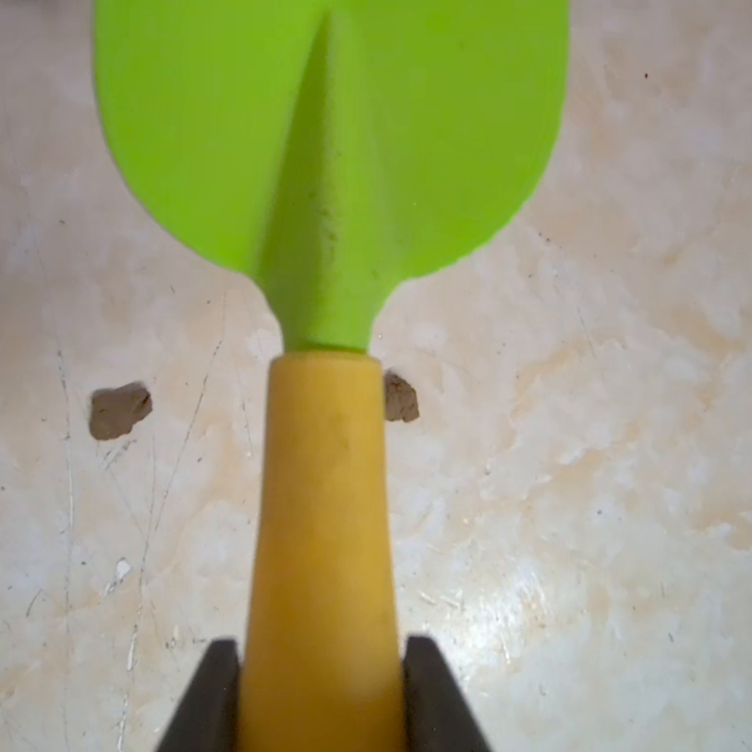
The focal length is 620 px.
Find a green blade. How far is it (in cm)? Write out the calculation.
Pixel: (329, 19)
Opposite edges: (95, 60), (564, 60)
Size in pixels = 564 - 95 = 469 px
True size ≈ 7.0 cm
Depth = focal length * true size / size in pixels = 620 * 7.0 / 469 = 9.3 cm
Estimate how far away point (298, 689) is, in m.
0.076
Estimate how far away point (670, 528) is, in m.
0.325
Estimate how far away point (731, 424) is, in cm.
34.4
